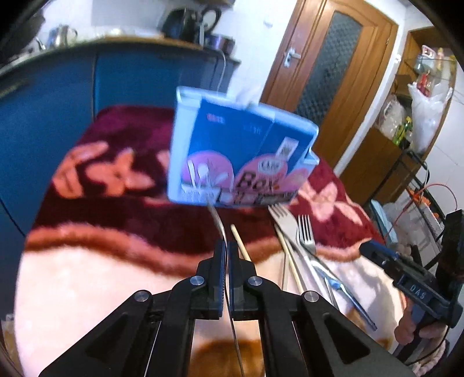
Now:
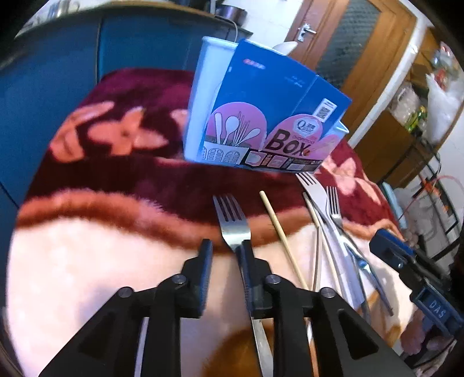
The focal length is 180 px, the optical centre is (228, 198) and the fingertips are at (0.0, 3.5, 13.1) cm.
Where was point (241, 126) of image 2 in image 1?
[210, 171]
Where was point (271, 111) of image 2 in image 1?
[235, 156]
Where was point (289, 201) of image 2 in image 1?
[259, 233]
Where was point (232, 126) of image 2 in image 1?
[203, 171]
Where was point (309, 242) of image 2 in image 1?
[278, 268]
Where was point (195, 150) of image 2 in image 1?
[176, 192]
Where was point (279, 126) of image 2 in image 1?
[244, 168]
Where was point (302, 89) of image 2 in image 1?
[261, 134]
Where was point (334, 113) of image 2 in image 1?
[298, 148]
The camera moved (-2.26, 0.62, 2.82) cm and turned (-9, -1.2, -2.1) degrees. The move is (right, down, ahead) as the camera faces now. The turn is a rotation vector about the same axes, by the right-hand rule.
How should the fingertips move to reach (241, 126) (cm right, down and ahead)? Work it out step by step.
Same point in image 1: (210, 171)
Lens distortion: small
Corrected for the turn = (210, 171) rotated by (9, 1.2, 2.1) degrees = (215, 141)
Shift in x = 215 − 241 = -26 px
Pixels from centre = 215 − 228 = -13 px
Depth = (focal length × move right − pixels from centre × move ahead) / shift = (180 × (-2.26) − (-13) × 2.82) / (-26) = (-406.8 − (-36.66)) / (-26) = -370.14 / (-26) = 14.2 cm
Right of the camera ≈ 1.1 cm
Down from the camera ≈ -6.0 cm
Offset = (right, down, depth) − fingertips = (1.1, -6.0, 14.2) − (0.0, 3.5, 13.1) = (1.1, -9.5, 1.1) cm
Would closing now pinch that exact spot? no
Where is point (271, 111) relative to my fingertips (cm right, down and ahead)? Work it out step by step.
Same point in image 1: (235, 156)
Lens distortion: too large to triangulate
Estimated depth ≈ 13.1 cm
Right of the camera ≈ 3.5 cm
Down from the camera ≈ -7.1 cm
Offset = (right, down, depth) − fingertips = (3.5, -7.1, 13.1) − (0.0, 3.5, 13.1) = (3.5, -10.6, 0.0) cm
Would closing now pinch that exact spot? no
